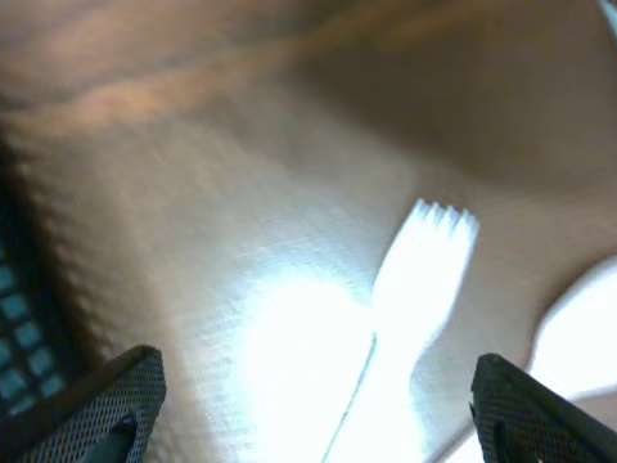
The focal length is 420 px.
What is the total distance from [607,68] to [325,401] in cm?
16.2

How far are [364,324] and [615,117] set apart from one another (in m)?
0.114

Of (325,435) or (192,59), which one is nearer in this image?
(192,59)

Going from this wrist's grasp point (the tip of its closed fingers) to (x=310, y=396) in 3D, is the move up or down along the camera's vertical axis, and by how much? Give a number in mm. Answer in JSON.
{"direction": "down", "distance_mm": 37}

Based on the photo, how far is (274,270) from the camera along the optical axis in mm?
169

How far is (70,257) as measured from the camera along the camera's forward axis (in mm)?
183

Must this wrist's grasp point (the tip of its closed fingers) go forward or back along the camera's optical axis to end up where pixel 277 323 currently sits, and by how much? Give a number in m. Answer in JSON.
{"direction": "forward", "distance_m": 0.079}

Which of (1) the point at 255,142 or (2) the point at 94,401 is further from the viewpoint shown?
(1) the point at 255,142

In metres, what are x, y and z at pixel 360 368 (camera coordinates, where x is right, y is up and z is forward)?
(0.022, -0.057, 0.173)

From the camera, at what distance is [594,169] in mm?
140

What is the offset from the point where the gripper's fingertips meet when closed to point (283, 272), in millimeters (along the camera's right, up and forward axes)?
(-11, 18, 73)

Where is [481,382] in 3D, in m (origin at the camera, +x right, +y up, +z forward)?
(0.038, -0.033, 0.090)

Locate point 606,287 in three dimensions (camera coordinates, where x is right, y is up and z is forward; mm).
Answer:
(106, -20, 146)

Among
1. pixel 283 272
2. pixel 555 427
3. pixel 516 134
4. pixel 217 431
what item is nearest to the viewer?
pixel 555 427

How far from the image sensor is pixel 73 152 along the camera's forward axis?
0.171 metres

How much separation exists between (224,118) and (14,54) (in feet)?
0.293

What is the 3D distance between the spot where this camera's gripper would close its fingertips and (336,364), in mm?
83

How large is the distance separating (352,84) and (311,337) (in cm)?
10.1

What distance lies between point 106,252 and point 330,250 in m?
0.097

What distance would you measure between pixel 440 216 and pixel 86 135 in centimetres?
14.2

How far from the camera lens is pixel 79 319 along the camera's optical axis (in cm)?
18.9

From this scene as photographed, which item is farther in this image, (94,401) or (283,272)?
(283,272)

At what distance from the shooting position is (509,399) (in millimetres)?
78

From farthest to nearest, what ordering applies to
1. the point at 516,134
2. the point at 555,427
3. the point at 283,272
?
the point at 283,272 → the point at 516,134 → the point at 555,427

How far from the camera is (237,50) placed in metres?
0.150

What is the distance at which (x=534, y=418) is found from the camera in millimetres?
69

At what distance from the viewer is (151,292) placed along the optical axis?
0.593 feet
